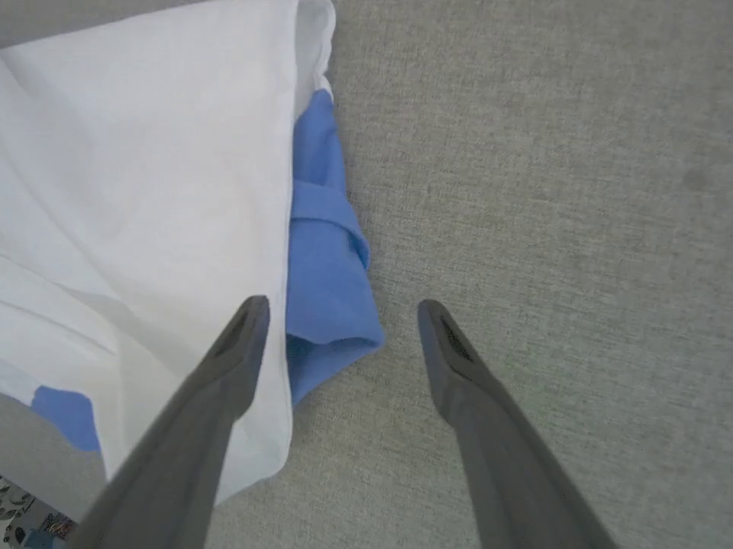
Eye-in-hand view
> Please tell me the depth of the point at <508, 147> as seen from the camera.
0.13 m
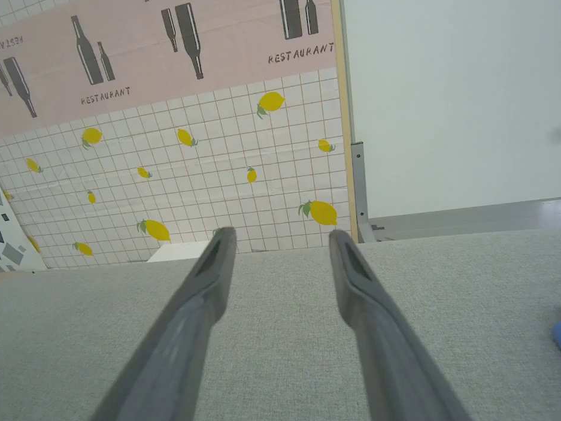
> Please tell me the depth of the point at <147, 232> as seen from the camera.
1.05 m
